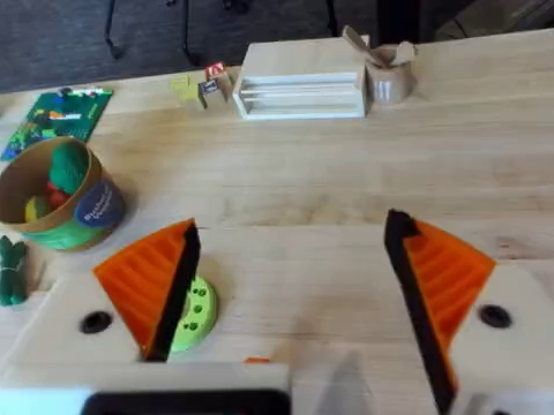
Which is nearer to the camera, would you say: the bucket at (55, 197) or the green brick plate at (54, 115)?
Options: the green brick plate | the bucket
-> the bucket
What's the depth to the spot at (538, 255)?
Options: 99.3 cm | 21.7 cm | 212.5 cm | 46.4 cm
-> 46.4 cm
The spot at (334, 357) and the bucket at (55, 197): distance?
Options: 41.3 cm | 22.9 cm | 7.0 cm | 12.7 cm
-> 41.3 cm
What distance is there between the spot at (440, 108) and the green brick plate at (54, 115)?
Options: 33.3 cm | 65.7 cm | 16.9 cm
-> 65.7 cm
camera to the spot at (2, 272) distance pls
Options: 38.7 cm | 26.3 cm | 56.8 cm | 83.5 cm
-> 56.8 cm
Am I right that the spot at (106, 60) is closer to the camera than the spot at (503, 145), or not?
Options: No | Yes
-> No
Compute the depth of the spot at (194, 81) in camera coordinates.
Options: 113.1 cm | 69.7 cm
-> 69.7 cm
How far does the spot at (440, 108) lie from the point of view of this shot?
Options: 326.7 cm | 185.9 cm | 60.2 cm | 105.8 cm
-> 60.2 cm
